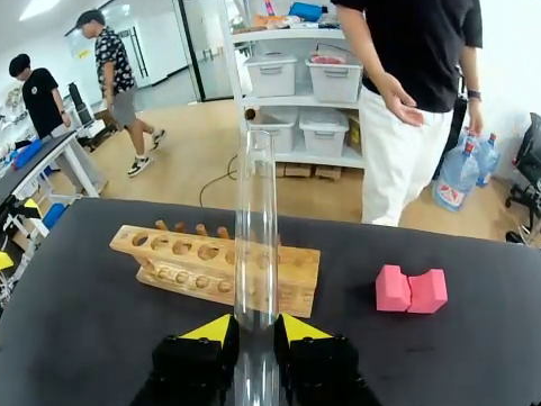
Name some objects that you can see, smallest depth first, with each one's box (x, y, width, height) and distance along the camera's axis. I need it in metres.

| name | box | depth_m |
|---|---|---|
| pink block | [408, 269, 40, 45] | 0.218 |
| wooden test tube rack | [110, 226, 211, 92] | 0.218 |
| pink block | [376, 265, 35, 47] | 0.225 |
| clear plastic storage bin | [306, 60, 57, 42] | 1.027 |
| blue plastic water bottle | [433, 134, 47, 77] | 1.043 |
| clear plastic storage bin | [245, 53, 53, 44] | 1.114 |
| clear plastic storage bin | [300, 109, 49, 48] | 1.320 |
| clear plastic storage bin | [249, 107, 49, 47] | 1.424 |

